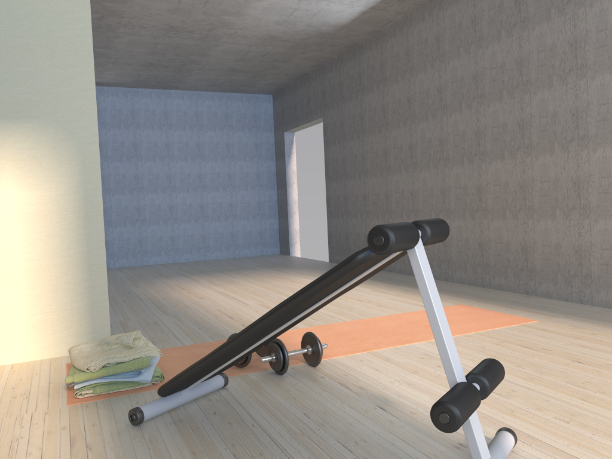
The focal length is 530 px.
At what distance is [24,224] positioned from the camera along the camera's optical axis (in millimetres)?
2990

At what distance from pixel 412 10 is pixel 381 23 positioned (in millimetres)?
436

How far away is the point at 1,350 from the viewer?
295 centimetres

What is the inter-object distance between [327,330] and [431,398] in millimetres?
1303

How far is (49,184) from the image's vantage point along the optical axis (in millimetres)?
3039

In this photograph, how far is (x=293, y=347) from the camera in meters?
3.04

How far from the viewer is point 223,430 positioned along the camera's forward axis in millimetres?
1943

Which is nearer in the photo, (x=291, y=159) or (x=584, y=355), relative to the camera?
(x=584, y=355)

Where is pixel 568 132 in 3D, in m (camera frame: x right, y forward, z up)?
(1.93, 3.90, 0.71)

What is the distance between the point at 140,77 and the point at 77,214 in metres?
5.08

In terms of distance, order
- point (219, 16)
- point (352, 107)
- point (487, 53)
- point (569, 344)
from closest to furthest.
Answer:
point (569, 344)
point (487, 53)
point (219, 16)
point (352, 107)

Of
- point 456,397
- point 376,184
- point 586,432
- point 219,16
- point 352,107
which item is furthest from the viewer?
point 352,107

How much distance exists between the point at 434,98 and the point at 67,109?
3.50 metres

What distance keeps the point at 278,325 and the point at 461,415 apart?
0.70 m

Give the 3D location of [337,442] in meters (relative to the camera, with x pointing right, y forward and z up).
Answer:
(0.11, 1.80, -0.72)

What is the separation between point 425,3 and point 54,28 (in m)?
3.61

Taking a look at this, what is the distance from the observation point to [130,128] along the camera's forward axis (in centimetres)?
822

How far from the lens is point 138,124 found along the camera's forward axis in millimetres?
8271

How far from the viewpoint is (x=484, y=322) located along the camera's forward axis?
3444 mm

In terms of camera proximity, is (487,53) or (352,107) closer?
(487,53)

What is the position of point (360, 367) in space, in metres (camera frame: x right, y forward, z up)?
(0.27, 2.61, -0.68)

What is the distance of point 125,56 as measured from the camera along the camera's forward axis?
6.57 meters
